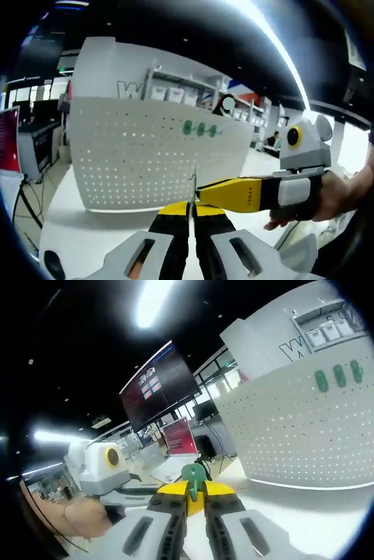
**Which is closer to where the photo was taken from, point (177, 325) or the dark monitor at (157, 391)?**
The dark monitor at (157, 391).

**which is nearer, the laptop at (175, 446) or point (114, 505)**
Point (114, 505).

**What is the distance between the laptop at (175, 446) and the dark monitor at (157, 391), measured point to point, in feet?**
~1.3 ft.

